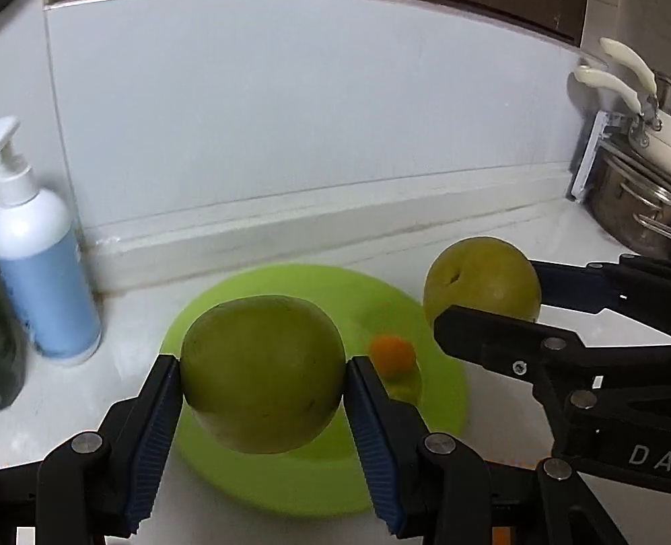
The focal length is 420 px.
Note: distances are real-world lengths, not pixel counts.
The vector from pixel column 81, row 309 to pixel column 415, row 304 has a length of 26.4 cm.
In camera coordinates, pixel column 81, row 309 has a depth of 24.7 cm.
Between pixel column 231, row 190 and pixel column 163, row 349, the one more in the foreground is pixel column 163, row 349.
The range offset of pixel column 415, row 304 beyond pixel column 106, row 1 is 14.5 cm.
